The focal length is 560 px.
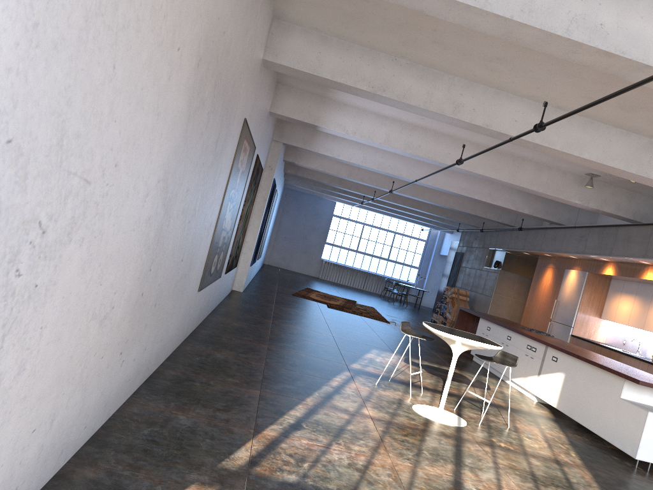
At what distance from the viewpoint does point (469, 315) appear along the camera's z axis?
1297 cm

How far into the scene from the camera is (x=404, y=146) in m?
9.97

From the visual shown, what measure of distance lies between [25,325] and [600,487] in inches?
201

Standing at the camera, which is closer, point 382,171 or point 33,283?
point 33,283

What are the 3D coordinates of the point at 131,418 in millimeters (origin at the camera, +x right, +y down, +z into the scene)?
(-1501, 1108, 3875)

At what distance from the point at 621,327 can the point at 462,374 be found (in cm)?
446

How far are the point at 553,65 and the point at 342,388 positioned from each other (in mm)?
4169

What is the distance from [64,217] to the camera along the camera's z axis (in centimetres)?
213

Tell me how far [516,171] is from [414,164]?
317 centimetres

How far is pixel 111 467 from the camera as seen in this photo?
3.13 meters

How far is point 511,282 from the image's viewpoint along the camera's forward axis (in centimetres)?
1585

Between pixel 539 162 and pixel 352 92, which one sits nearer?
pixel 352 92

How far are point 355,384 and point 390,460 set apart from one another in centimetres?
231

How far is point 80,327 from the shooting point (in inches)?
105

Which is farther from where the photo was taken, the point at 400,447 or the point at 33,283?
the point at 400,447

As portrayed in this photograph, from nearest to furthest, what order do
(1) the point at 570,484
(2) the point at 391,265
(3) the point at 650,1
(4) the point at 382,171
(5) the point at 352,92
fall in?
1. (3) the point at 650,1
2. (1) the point at 570,484
3. (5) the point at 352,92
4. (4) the point at 382,171
5. (2) the point at 391,265

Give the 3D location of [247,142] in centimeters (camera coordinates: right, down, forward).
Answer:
(-138, -152, 750)

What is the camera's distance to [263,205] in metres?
12.7

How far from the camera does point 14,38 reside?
1476 millimetres

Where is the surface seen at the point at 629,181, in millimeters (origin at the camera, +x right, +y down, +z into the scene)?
(4857, -1322, 9850)

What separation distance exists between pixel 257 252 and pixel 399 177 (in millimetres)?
4282

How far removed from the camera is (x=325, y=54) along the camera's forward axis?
6.87 m

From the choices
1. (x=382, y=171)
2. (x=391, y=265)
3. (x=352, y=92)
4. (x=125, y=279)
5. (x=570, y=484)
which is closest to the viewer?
(x=125, y=279)
